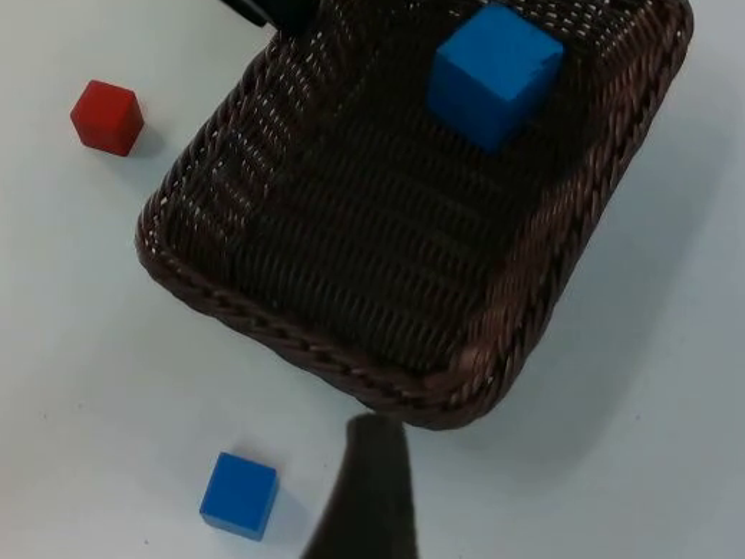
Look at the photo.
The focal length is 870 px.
<question>narrower than 0.1 meters, the red block at <106, 119>? Return a boolean.</question>
<answer>True</answer>
